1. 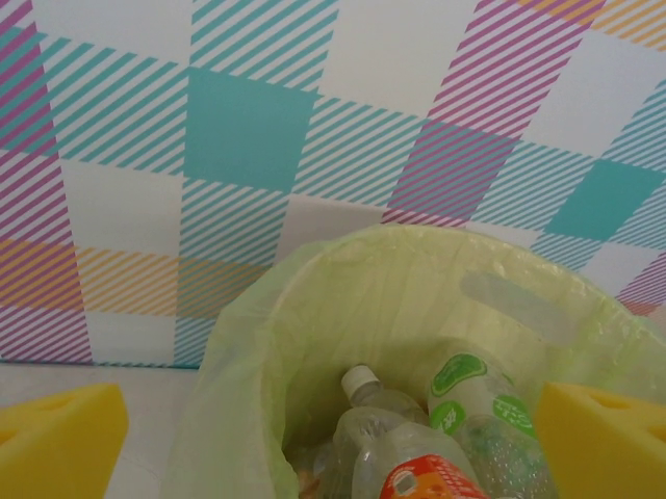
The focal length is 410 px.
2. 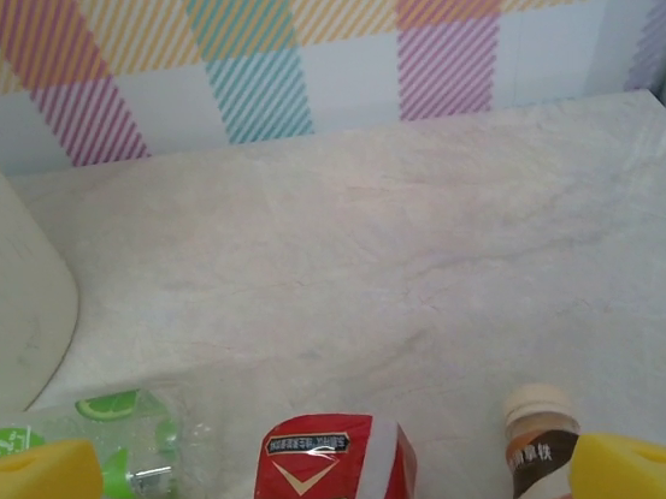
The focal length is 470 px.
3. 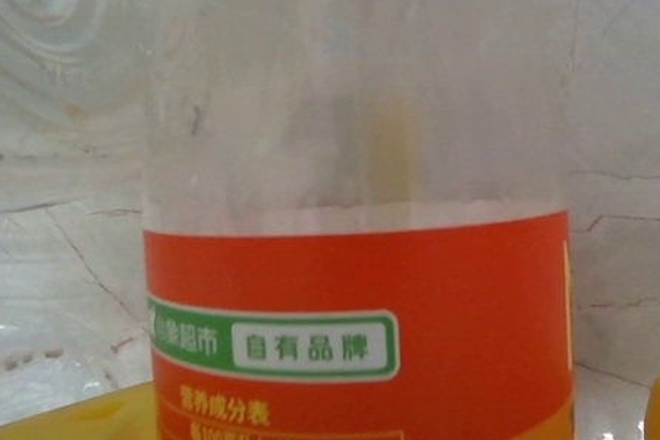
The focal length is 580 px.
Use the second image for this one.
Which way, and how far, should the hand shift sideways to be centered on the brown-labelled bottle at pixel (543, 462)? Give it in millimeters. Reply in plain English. I need to move sideways to line up with the brown-labelled bottle at pixel (543, 462), and the move is 89 millimeters right.
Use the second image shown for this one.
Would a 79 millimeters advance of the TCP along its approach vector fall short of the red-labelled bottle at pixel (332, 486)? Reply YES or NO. NO
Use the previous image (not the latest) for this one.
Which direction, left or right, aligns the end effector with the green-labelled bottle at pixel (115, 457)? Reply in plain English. Relative to the gripper, the green-labelled bottle at pixel (115, 457) is on the left.
